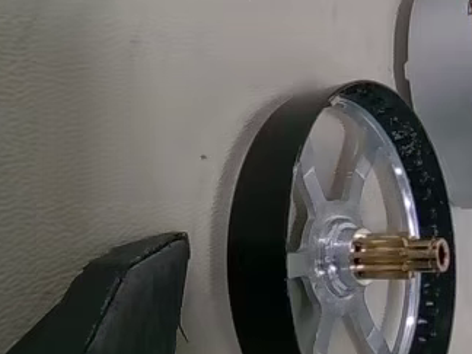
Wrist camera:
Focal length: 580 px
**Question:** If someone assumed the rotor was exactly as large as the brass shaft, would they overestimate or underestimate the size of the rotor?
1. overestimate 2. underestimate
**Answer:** 2

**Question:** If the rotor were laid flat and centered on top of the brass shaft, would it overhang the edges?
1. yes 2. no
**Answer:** 1

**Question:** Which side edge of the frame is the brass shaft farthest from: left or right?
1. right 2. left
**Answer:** 2

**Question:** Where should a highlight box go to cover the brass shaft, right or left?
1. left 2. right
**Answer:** 2

